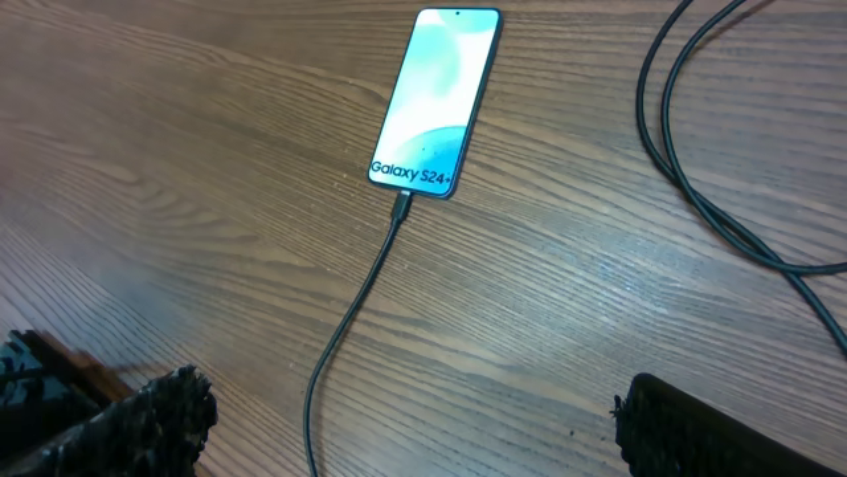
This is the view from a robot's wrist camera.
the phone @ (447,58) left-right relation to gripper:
right
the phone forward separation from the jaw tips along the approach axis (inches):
12
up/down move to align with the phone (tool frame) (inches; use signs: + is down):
-2
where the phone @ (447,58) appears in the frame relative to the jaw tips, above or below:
above
